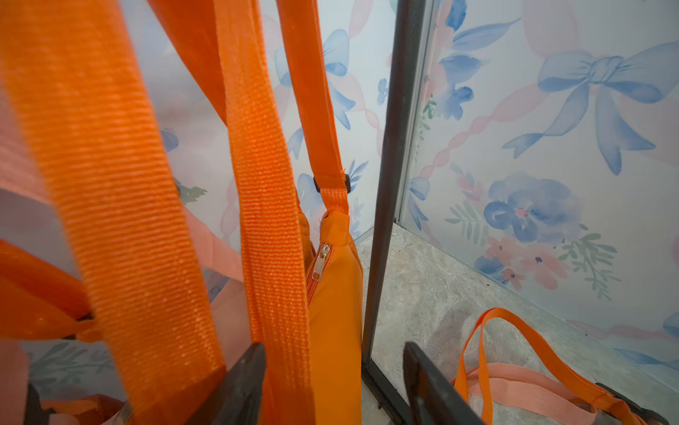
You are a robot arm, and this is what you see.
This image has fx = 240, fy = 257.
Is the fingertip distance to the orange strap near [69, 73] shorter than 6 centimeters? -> no
